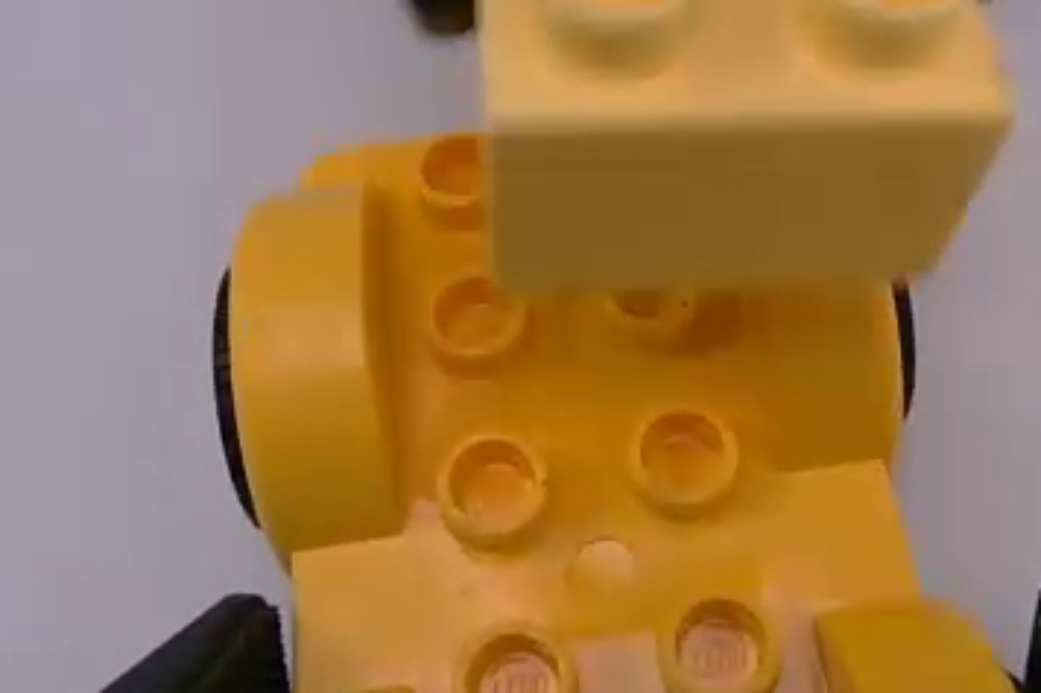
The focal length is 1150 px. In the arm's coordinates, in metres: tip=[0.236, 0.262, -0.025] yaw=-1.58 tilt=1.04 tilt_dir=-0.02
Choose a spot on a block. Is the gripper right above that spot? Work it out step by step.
Block: at (747, 86)
Spot straight below the gripper: (652, 659)
Error right in the image ≈ 0.006 m
Error up in the image ≈ 0.020 m
Image right, in the arm's axes = (cos(yaw), sin(yaw)) = (cos(-1.58), sin(-1.58)) = (-0.009, -1.000)
Image up, in the arm's axes = (-sin(yaw), cos(yaw)) = (1.000, -0.009)
Move = error right × image right + error up × image up = 0.006 × (-0.009, -1.000) + 0.020 × (1.000, -0.009) = (0.020, -0.006) m
Target = tip + move = (0.236, 0.262) + (0.020, -0.006) = (0.256, 0.256) m
Length of the move = √(0.020² + (-0.006)²) = 0.021 m
Lined up (within 0.02 m)? 0.021 ≥ 0.02, so no
